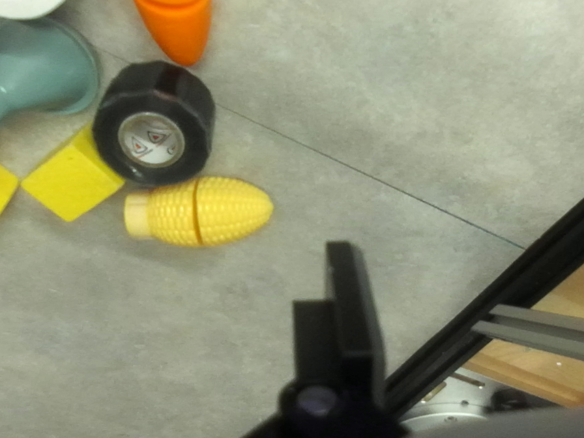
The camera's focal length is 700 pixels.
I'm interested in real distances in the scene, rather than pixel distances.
What distance separates pixel (173, 38) from pixel (317, 328)? Reply in plain English.
Answer:
A straight line from pixel (173, 38) to pixel (317, 328) would be 21.1 cm long.
Tell me the distance between the camera and pixel (16, 40). Reply in plain English.
Answer:
From the viewpoint of this photo, pixel (16, 40) is 32.4 cm away.
Distance of pixel (312, 270) relative to pixel (16, 40)? Reply in plain English.
Answer:
A straight line from pixel (16, 40) to pixel (312, 270) would be 20.8 cm long.
Need depth of pixel (142, 124) from the camera. Reply in plain English.
Answer:
Pixel (142, 124) appears at a camera distance of 33.3 cm.
Give the 3D distance separating pixel (236, 433) and pixel (450, 379). Reply in plain English.
Answer:
The direct distance between pixel (236, 433) and pixel (450, 379) works out to 17.7 cm.
Camera distance of pixel (450, 379)? Reply in plain English.
Answer:
The distance between the lens and pixel (450, 379) is 49.4 cm.
From the camera's point of view, is pixel (317, 328) or pixel (236, 433) farther away? Reply in plain English.
Answer:
Between pixel (236, 433) and pixel (317, 328), the more distant from the lens is pixel (236, 433).
